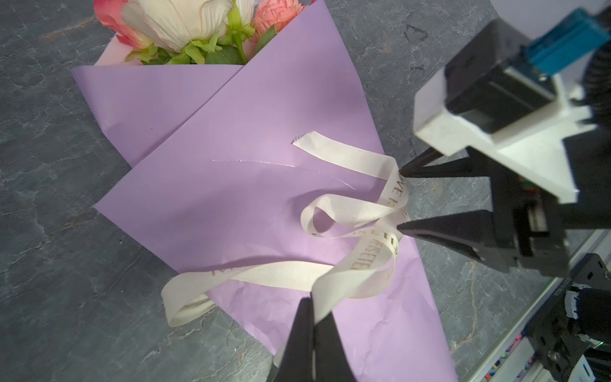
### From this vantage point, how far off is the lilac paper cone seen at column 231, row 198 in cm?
about 19.8 cm

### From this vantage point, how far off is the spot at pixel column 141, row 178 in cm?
about 17.5 cm

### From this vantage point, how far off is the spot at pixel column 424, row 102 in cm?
about 11.1 cm

